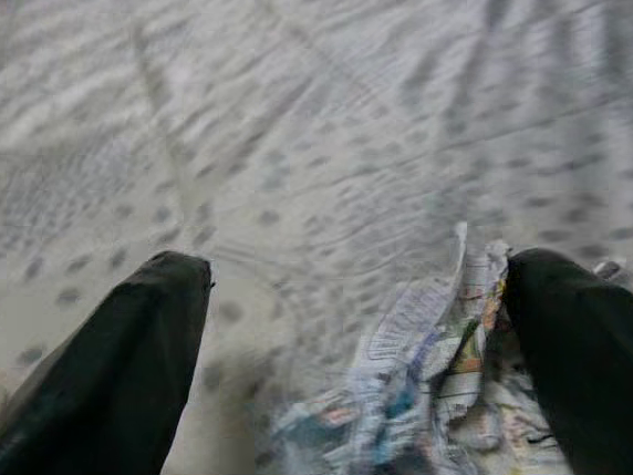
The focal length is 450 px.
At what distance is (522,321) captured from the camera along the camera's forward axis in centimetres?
9.1

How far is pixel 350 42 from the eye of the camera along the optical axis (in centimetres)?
26.2

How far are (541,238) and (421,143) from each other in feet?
0.212

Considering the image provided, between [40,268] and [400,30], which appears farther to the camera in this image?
[400,30]

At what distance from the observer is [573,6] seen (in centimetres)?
26.6

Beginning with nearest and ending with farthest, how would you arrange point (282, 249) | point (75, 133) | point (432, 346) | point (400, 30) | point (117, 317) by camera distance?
point (117, 317) < point (432, 346) < point (282, 249) < point (75, 133) < point (400, 30)

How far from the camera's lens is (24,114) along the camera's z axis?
9.46 inches

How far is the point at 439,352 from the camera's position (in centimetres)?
9.4

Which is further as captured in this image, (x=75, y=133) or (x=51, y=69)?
(x=51, y=69)

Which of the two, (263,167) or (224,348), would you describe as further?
(263,167)

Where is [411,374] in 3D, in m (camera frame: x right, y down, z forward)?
(0.019, 0.028, 0.092)

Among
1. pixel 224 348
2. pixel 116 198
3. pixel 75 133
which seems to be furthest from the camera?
pixel 75 133

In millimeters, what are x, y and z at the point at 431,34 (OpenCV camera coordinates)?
(65, -115, 256)

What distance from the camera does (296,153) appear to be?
18.2 centimetres

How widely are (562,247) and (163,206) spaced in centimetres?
13.3

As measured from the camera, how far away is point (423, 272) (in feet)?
0.412

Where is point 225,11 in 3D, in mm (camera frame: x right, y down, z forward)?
(-67, -165, 333)

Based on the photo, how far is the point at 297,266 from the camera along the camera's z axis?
0.451 feet

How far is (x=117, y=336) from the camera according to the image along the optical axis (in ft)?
0.207

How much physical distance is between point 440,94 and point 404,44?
0.063m

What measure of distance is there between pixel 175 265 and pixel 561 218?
11.3 centimetres

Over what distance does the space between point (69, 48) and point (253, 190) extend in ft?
0.767

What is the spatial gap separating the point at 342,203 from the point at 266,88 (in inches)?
4.02
